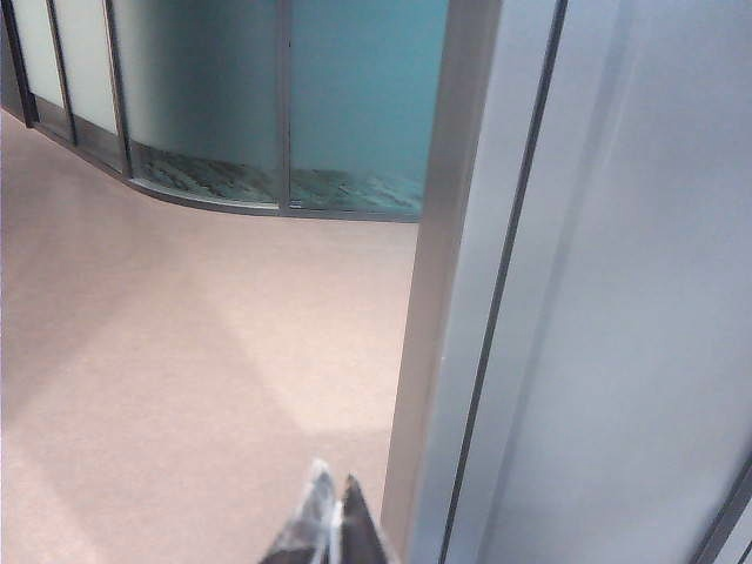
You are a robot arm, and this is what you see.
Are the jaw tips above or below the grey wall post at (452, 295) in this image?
Below.
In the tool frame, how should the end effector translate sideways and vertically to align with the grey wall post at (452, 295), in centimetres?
Right: 4.2 centimetres, down: 5.9 centimetres.
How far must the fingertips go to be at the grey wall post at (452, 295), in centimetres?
18.7 centimetres.
